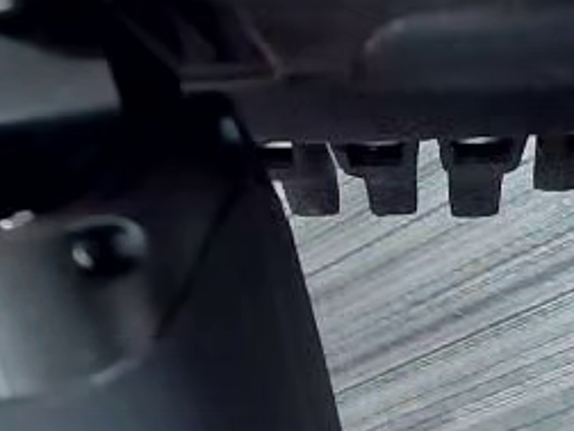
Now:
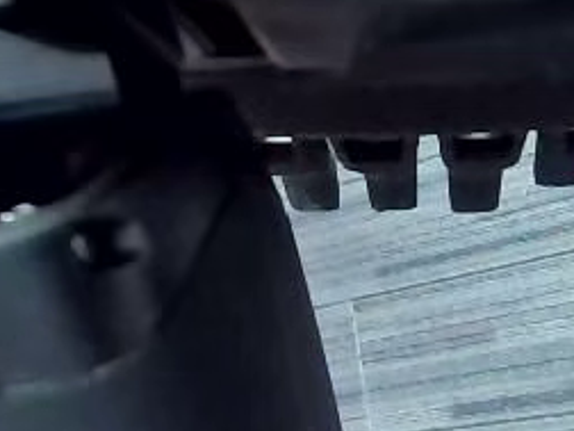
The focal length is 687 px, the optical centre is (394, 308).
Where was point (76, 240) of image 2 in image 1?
on the gripper
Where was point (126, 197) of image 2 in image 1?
on the gripper
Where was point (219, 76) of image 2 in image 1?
on the gripper
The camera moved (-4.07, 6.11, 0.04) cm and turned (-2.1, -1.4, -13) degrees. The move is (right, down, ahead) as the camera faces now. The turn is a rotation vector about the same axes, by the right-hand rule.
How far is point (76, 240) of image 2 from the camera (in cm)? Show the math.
Match in image 1: it moves with the camera, so can't triangulate
Depth by eye ≈ 4.6 cm
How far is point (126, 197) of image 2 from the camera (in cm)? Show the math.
Match in image 1: it moves with the camera, so can't triangulate
Depth by eye ≈ 4.8 cm
